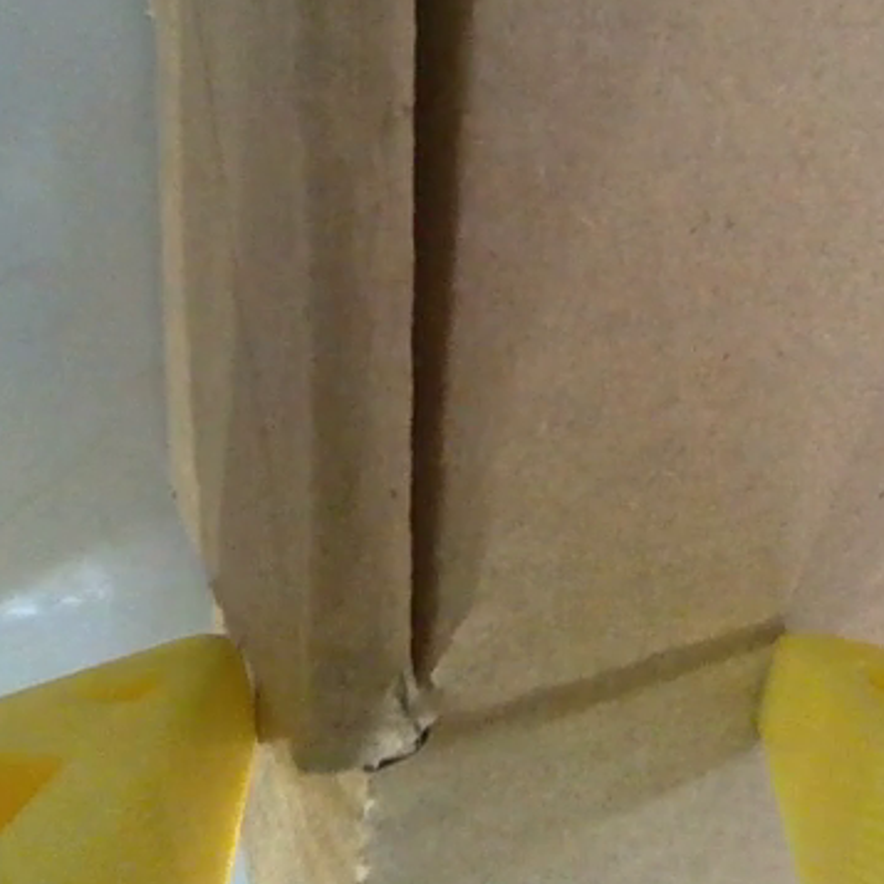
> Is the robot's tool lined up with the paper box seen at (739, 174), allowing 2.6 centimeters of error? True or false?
false
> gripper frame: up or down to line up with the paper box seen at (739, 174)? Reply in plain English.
For pointing at the paper box seen at (739, 174), the required vertical shift in the end effector's frame is up.
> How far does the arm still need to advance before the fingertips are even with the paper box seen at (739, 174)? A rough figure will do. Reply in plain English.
The approach-axis offset between the TCP and the paper box seen at (739, 174) is 1 centimeter.
